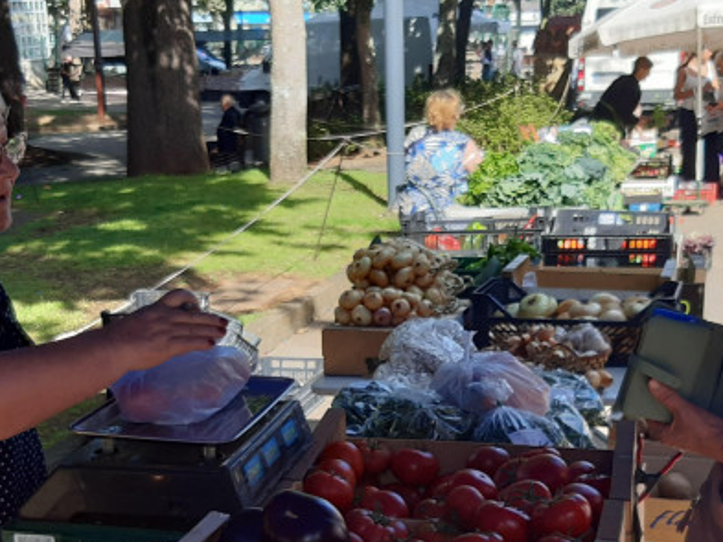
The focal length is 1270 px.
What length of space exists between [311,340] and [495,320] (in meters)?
3.25

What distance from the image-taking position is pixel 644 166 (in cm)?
1464

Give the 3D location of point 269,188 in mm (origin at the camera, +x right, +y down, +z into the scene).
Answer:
(-1235, -1095, 17142)

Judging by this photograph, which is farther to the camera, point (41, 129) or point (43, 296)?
point (41, 129)

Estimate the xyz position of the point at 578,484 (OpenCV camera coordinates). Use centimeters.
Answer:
(48, 47, 277)

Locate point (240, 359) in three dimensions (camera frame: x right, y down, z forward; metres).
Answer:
(-0.28, 0.21, 2.96)

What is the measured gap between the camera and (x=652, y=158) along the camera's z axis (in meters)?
16.3

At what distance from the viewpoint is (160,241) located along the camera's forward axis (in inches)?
513

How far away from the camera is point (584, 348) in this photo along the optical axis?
4.92 meters

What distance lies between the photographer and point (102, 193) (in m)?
17.0

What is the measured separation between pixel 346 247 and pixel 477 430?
9.14 metres

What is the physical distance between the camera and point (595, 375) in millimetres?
4741

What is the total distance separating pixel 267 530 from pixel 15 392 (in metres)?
0.50

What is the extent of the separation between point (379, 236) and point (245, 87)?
19762 mm

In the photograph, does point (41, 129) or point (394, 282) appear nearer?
point (394, 282)

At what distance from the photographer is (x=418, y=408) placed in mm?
3812

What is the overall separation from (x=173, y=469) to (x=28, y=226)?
12.4 m

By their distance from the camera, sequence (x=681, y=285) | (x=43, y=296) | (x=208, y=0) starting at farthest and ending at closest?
(x=208, y=0) > (x=43, y=296) > (x=681, y=285)

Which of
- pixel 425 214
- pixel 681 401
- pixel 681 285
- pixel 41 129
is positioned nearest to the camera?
pixel 681 401

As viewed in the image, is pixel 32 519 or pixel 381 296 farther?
pixel 381 296

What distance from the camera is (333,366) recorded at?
17.8 ft

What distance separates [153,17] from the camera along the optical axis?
17014 mm

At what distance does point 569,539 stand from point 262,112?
21190 millimetres
